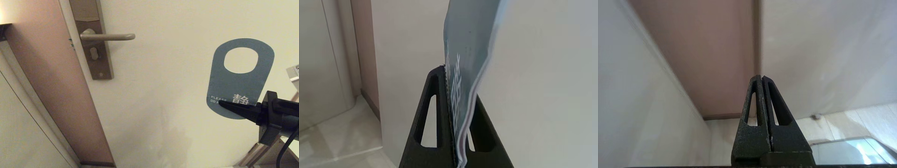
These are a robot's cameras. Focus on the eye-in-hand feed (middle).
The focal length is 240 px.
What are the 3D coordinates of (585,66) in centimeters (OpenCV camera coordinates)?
(11.9, -1.5, 22.5)

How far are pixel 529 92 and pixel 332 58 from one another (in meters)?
0.765

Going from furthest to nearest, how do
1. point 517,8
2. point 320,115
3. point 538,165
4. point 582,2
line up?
point 320,115
point 538,165
point 517,8
point 582,2

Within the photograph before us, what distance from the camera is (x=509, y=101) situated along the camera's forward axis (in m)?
0.311

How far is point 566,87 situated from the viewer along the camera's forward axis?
0.247 meters

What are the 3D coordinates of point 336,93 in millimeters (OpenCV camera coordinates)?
(-467, 41, 968)

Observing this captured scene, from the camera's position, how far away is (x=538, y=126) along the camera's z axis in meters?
0.293

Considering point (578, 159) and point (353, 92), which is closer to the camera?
point (578, 159)

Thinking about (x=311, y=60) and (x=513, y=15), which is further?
(x=311, y=60)

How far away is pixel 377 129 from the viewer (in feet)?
3.411

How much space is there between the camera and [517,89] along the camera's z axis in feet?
0.961

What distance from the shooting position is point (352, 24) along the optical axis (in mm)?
843

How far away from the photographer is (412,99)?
0.530 m

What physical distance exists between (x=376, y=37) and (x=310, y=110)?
1.973 ft

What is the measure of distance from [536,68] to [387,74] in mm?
398

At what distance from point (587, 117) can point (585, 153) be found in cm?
4.4

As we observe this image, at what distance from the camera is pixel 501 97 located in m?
0.319

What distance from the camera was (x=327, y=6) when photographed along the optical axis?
71.9 cm

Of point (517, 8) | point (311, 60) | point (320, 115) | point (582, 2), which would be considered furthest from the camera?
point (320, 115)

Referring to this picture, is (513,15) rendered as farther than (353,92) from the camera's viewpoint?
No

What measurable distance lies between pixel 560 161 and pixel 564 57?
0.129m

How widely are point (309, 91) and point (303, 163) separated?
306mm

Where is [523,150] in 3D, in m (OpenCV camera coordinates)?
(0.097, 0.087, 0.327)
